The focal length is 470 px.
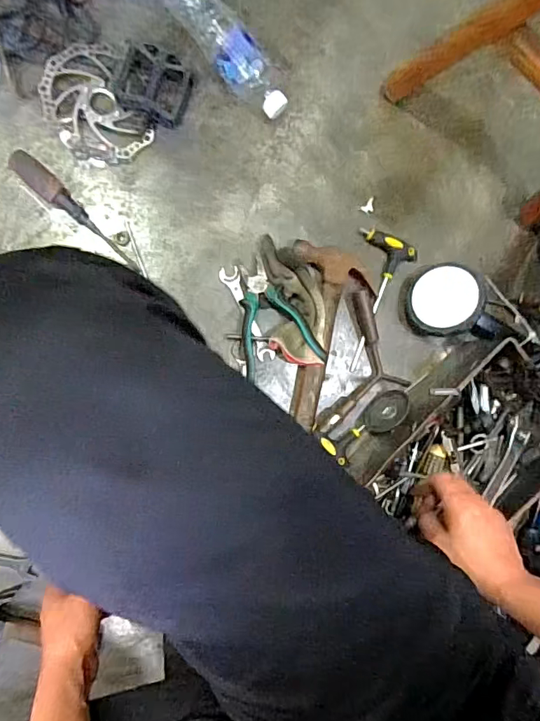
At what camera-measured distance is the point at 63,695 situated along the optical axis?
41.7 cm

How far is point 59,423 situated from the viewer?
211 mm

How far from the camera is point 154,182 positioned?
0.690 meters

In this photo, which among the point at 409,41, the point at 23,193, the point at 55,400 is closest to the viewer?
the point at 55,400

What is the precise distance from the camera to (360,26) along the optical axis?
728 millimetres

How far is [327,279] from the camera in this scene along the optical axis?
707mm

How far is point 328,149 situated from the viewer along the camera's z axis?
0.724 m

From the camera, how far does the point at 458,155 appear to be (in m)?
0.755

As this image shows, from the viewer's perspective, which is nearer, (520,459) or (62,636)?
(62,636)

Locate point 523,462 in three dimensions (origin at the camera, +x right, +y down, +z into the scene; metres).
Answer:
(0.382, 0.154, 0.707)

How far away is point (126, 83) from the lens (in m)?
0.663

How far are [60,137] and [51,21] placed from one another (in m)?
0.145

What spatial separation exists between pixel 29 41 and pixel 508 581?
33.72 inches

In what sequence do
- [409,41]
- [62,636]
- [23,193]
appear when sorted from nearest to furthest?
[62,636]
[23,193]
[409,41]

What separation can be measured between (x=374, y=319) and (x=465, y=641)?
19.55 inches

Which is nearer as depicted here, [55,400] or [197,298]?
[55,400]

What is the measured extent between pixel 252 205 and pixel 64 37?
0.328 meters

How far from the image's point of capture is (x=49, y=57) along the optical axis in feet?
2.122

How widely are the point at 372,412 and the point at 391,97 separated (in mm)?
468

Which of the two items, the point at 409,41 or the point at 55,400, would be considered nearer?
the point at 55,400

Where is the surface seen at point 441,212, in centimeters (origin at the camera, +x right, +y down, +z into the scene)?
(26.8, -23.1, 75.8)

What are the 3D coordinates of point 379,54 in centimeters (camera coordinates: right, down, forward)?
(16.2, -45.3, 73.0)

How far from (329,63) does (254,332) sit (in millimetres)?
412
